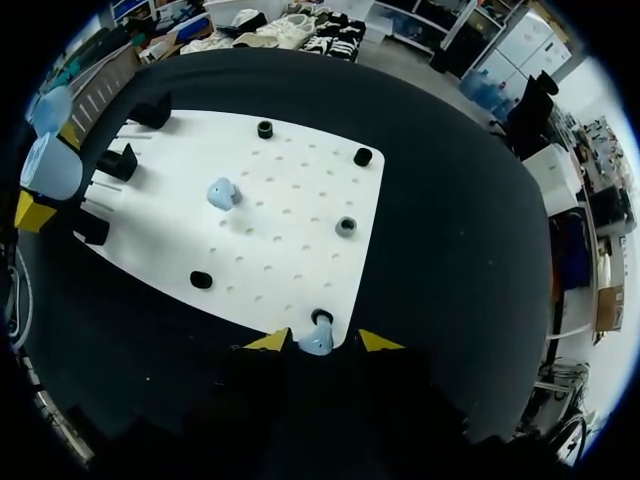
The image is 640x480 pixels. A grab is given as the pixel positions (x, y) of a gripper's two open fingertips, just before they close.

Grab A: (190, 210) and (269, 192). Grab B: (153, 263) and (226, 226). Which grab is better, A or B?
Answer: A

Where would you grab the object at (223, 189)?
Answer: [[209, 209], [248, 201]]

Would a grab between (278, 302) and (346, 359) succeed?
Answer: Yes

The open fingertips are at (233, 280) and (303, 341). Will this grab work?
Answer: No

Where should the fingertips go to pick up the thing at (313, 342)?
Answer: [[292, 309], [340, 344]]

